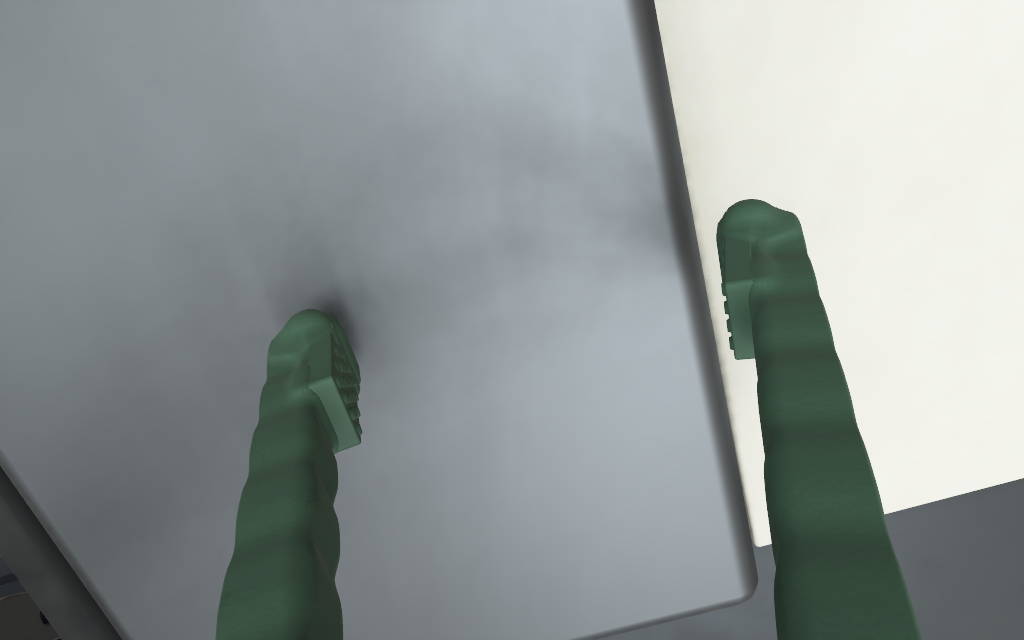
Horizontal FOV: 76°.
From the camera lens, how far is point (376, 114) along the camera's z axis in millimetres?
162

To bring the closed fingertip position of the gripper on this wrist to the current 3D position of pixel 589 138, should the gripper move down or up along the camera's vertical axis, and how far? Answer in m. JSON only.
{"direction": "up", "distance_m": 0.040}

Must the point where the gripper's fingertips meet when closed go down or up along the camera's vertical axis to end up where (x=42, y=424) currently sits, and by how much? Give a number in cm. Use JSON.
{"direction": "down", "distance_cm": 3.6}

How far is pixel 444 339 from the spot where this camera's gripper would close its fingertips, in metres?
0.03

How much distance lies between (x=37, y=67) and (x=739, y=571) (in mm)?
246

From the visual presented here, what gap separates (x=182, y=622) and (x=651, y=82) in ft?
0.73

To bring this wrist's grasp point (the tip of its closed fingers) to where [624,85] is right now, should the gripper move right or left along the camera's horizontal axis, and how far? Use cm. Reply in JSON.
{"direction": "right", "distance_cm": 2.3}

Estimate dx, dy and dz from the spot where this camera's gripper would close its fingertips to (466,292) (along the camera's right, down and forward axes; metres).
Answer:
(-0.017, -0.002, 0.007)

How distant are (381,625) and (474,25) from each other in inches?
7.47

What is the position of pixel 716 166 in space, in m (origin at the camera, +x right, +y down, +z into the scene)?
(0.088, -0.066, 0.285)

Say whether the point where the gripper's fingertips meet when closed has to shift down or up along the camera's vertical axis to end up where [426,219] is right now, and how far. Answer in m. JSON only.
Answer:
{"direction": "up", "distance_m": 0.020}

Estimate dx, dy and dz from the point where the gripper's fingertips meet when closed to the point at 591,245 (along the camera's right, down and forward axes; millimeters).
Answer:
(17, -14, 4)

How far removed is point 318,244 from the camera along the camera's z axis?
0.570 ft

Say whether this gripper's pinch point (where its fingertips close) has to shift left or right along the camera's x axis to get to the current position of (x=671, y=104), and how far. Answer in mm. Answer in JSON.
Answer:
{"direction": "right", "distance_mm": 36}

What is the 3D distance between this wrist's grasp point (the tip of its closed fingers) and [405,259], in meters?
0.04

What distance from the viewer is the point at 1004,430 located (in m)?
0.34

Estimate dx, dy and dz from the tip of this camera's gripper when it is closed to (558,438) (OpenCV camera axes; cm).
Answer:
(1.0, 4.2, 2.6)

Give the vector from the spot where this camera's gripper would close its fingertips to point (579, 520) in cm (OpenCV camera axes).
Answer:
(1.7, 7.0, 3.8)

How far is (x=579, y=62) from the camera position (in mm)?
159

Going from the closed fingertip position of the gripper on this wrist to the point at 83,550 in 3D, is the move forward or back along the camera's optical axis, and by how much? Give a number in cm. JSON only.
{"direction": "forward", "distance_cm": 3.4}
